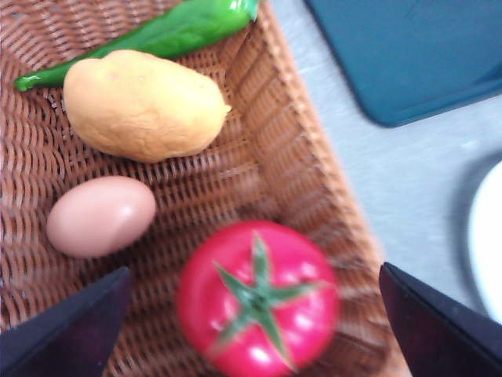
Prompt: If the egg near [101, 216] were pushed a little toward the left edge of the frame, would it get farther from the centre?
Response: yes

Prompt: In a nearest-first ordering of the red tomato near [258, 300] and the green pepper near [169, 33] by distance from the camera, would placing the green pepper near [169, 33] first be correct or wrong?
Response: wrong

